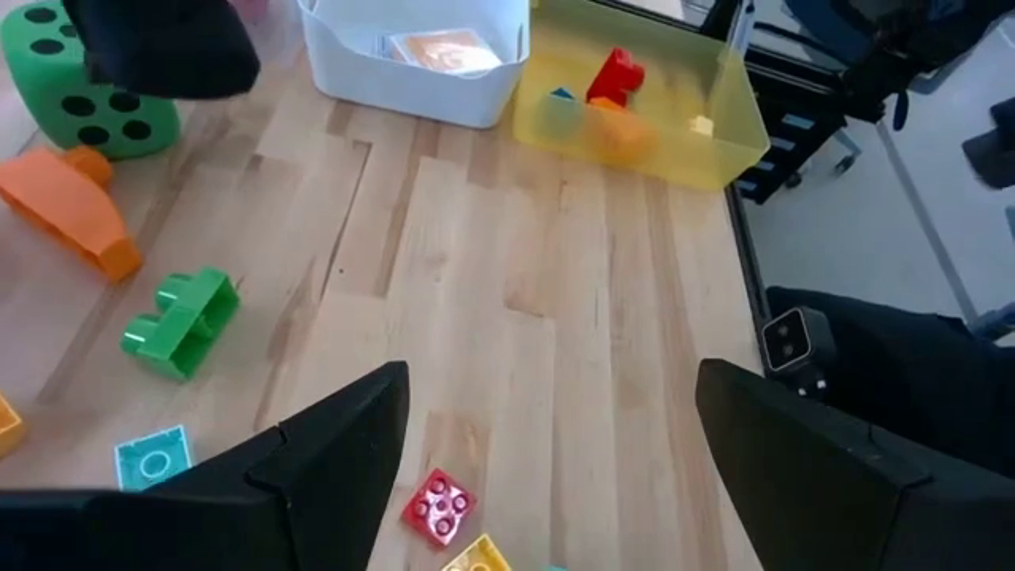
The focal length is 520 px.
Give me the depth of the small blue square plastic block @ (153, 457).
~269 millimeters
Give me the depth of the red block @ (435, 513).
~294 millimeters
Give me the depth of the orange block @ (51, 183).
~324 millimeters
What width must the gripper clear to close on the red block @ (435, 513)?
~29 millimeters
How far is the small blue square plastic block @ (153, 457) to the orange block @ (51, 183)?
~196 millimeters
